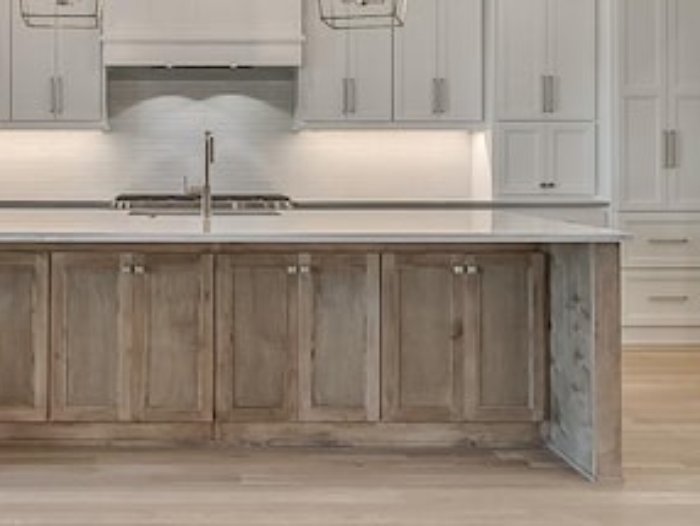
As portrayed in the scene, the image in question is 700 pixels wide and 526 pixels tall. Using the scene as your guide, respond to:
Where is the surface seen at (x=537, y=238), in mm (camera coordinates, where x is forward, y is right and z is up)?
(3437, 633, 94)

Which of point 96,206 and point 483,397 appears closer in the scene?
point 483,397

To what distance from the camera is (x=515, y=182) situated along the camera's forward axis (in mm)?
6434

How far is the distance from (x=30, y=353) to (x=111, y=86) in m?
3.18

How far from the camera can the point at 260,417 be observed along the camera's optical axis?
149 inches

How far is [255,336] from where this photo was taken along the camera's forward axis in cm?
374

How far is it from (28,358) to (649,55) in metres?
4.38

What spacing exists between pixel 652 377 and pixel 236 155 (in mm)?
2926

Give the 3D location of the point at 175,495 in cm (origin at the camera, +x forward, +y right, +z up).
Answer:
(325, -59, -77)

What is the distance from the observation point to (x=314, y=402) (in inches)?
150

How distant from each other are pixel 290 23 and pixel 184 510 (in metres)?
3.81

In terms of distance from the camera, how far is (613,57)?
6.20m

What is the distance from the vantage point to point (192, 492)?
3.28 m

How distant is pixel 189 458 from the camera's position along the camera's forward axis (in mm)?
3630

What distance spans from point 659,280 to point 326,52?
2.53m

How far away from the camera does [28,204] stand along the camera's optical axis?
627cm

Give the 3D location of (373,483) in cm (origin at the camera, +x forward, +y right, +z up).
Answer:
(348, 7, -75)

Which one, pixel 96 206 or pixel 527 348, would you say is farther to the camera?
pixel 96 206

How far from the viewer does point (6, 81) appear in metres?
6.03

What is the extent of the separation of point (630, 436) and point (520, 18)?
308cm

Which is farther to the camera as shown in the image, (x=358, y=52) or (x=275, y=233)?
(x=358, y=52)
